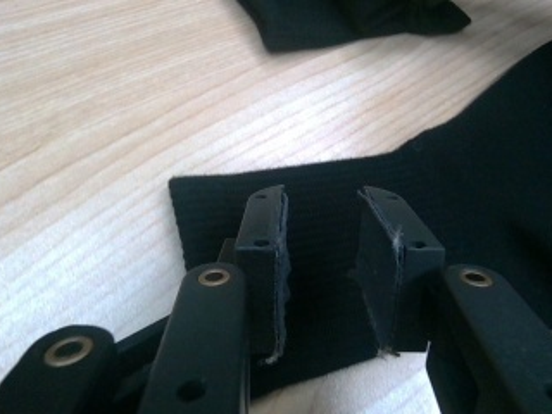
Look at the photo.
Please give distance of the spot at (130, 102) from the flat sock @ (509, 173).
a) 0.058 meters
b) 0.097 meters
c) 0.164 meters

c

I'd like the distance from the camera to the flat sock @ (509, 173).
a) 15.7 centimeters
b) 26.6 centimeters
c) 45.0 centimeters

a

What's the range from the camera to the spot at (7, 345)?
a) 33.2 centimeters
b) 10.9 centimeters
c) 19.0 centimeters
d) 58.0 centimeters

b

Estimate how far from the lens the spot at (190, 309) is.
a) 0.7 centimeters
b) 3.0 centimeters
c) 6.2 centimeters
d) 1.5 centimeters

c

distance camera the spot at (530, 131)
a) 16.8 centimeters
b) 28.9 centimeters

a

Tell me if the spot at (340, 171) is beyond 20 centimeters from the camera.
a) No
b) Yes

a

